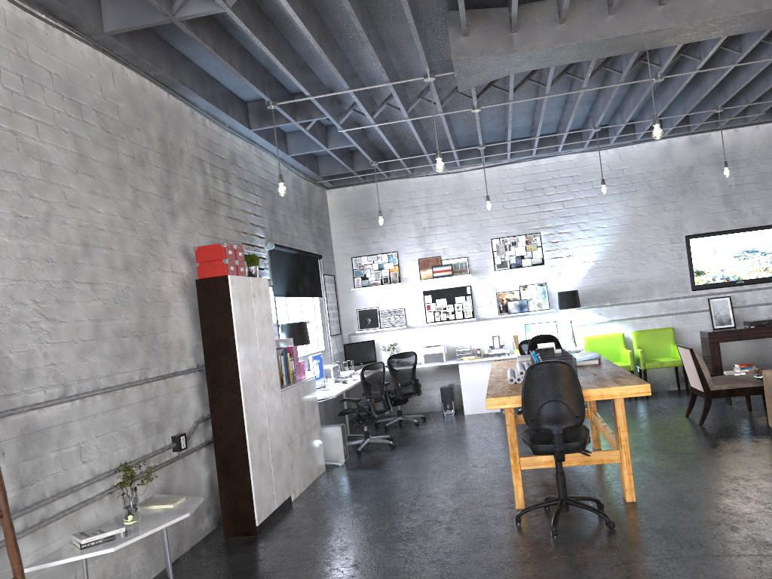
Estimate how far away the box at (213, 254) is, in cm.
538.5
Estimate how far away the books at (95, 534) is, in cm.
374.2
